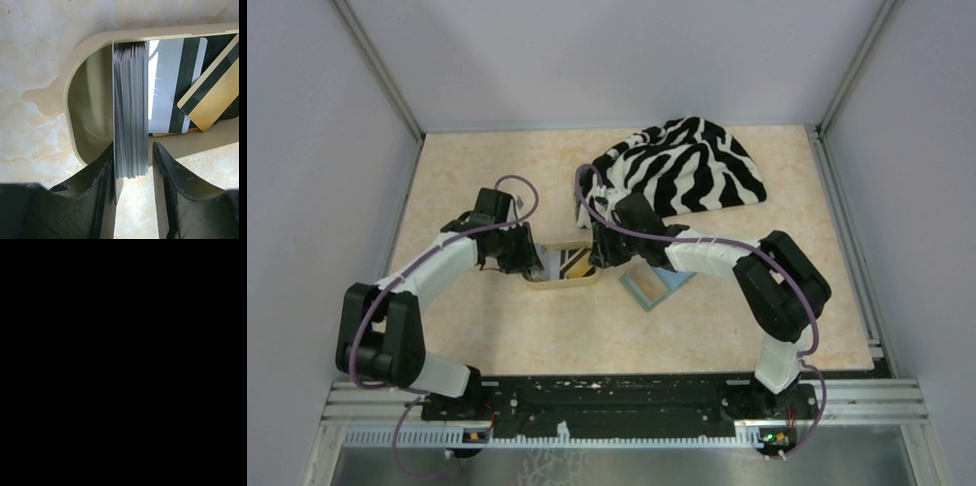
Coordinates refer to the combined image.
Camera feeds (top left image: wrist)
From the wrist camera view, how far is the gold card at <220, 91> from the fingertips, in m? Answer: 0.099 m
